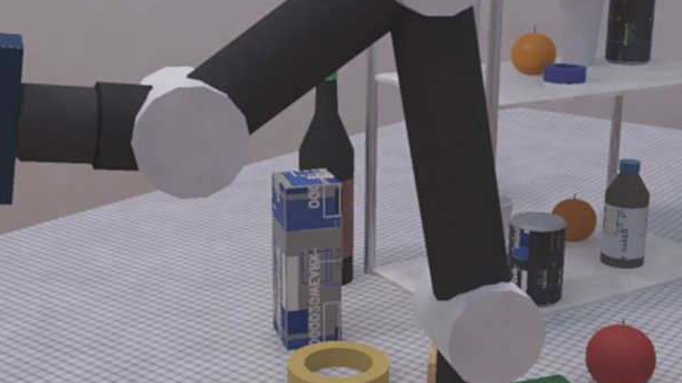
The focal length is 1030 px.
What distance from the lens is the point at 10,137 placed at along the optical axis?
76.1 cm

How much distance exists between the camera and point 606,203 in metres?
1.47

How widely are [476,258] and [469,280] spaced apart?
0.069 feet

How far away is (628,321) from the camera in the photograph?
4.258 feet

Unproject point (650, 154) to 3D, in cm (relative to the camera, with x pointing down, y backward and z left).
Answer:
(-7.9, -216.2, -65.8)

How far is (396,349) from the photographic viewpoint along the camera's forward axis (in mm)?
1215

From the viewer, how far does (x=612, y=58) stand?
1.49 m

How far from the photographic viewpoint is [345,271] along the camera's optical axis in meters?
1.41

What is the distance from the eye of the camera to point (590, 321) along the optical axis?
1298 mm

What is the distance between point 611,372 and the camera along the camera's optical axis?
1.08 metres

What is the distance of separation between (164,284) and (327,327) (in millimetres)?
306

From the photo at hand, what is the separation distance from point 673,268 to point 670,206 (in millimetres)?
348

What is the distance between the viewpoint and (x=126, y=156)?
30.58 inches

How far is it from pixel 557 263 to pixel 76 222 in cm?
80.6

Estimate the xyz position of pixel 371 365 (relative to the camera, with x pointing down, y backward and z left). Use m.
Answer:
(0.193, -1.139, -0.034)

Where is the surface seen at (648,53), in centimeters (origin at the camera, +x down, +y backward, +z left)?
(-20.1, -148.6, -44.9)

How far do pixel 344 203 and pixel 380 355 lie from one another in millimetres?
295
